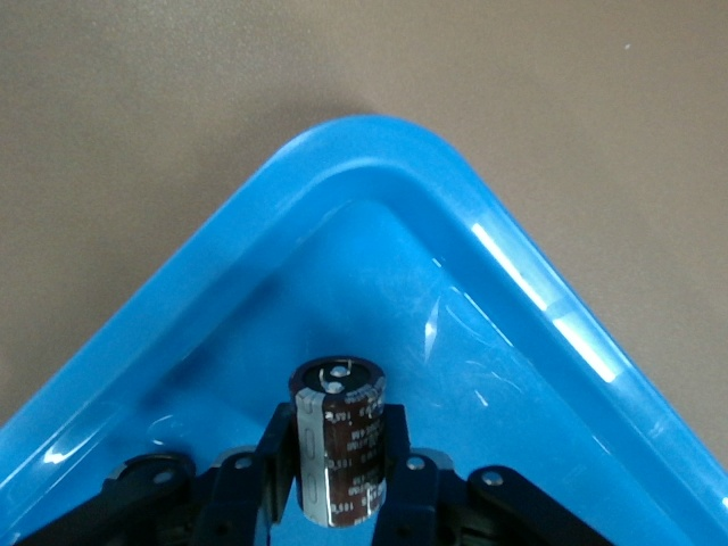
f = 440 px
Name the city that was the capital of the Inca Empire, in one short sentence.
The capital of the Inca Empire was Cusco.
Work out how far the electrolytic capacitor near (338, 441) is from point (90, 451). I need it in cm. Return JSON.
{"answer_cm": 10.2}
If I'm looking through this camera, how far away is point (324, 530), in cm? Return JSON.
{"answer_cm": 17.5}
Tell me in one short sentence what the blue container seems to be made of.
It seems to be made of smooth, shiny plastic.
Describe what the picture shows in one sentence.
A black gripper holds a brown cylindrical capacitor with a pale stripe over the corner of a blue tray, which rests on a brownish surface.
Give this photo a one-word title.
Gripped
